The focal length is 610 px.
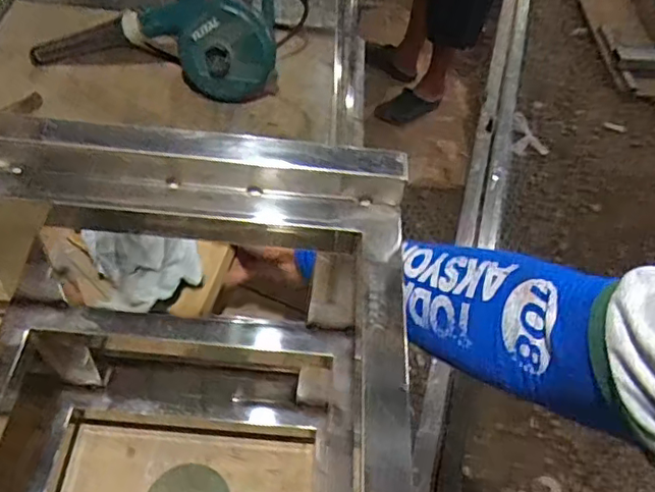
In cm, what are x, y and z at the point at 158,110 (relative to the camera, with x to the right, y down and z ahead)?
(-25.7, -20.6, 91.7)

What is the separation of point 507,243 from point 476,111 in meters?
0.554

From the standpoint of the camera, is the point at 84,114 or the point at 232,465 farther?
the point at 84,114

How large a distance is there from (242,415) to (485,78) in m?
2.025

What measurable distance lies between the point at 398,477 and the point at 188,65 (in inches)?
38.34

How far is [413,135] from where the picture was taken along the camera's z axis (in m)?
2.012

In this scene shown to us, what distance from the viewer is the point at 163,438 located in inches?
25.75

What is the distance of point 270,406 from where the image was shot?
0.639 m

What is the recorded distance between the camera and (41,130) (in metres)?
0.362

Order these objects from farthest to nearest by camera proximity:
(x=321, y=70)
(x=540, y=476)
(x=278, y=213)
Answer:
(x=540, y=476) → (x=321, y=70) → (x=278, y=213)

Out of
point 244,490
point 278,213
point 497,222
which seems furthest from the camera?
point 497,222

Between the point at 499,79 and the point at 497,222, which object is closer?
the point at 497,222

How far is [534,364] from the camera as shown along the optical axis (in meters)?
0.437

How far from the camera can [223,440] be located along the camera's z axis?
662 mm

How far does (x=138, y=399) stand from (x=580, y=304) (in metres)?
0.436

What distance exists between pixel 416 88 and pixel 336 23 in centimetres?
122.9

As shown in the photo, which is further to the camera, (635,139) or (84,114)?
(635,139)

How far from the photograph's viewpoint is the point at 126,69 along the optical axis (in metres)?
0.932

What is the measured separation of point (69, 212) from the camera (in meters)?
0.375

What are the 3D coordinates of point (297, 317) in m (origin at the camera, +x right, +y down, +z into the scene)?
(-0.036, 0.087, 0.747)

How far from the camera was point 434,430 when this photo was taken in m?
1.449

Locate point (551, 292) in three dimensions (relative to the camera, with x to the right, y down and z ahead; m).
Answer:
(0.156, 0.033, 0.433)

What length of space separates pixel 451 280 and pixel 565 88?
227.6cm
